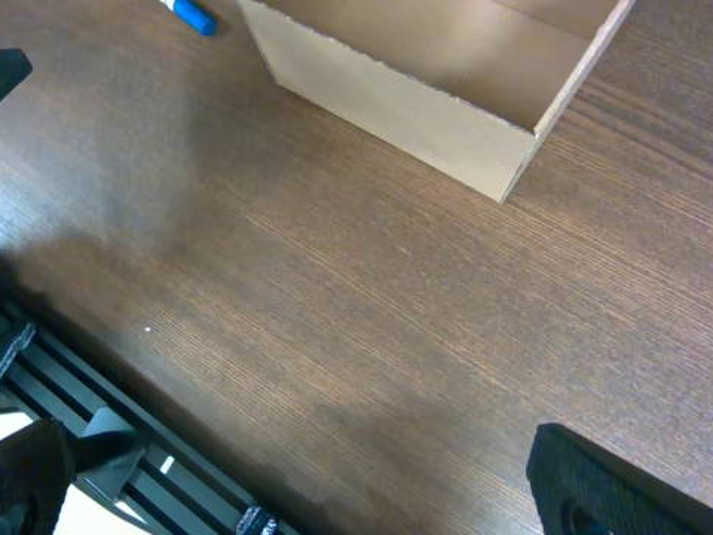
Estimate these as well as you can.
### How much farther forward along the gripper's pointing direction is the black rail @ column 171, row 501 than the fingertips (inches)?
Something like 6.2 inches.

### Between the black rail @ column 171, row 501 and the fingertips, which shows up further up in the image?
The fingertips are further up in the image.

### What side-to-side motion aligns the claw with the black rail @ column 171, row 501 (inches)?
Roughly 3.5 inches left for the black rail @ column 171, row 501.

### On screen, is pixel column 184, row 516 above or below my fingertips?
In the photo, pixel column 184, row 516 is below the fingertips.

